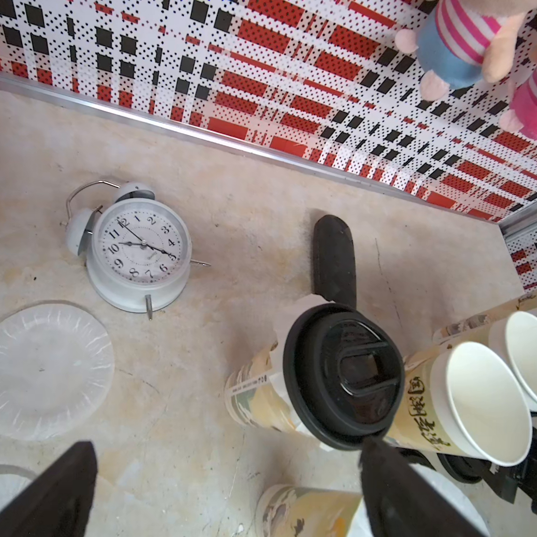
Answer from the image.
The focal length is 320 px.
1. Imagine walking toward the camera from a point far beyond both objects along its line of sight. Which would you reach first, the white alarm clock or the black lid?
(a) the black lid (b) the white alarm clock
(b)
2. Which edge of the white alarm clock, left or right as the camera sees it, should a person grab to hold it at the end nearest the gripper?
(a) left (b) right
(b)
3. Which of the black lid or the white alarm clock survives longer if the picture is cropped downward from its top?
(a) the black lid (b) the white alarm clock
(a)
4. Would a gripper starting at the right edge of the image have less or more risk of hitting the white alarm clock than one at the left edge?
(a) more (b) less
(b)
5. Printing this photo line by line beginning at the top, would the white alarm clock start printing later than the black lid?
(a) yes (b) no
(b)
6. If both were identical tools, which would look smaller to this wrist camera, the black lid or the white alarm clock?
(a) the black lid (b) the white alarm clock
(b)
